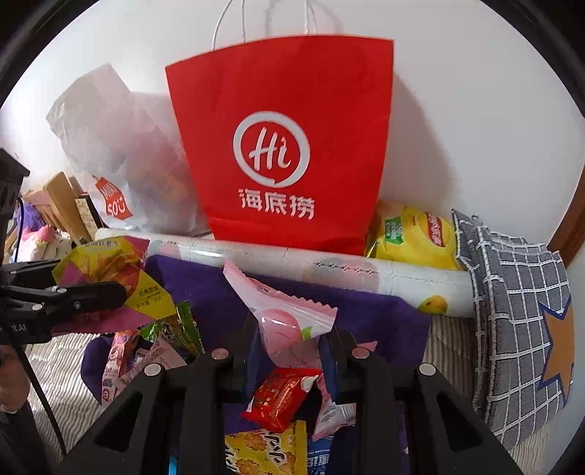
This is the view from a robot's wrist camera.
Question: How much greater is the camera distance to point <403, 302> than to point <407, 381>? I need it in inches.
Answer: 5.9

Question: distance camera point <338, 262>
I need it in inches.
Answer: 9.5

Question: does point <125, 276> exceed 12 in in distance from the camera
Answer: no

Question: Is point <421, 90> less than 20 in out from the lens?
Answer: yes

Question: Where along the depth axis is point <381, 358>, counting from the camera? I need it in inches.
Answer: 2.9

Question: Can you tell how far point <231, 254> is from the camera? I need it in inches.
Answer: 10.4

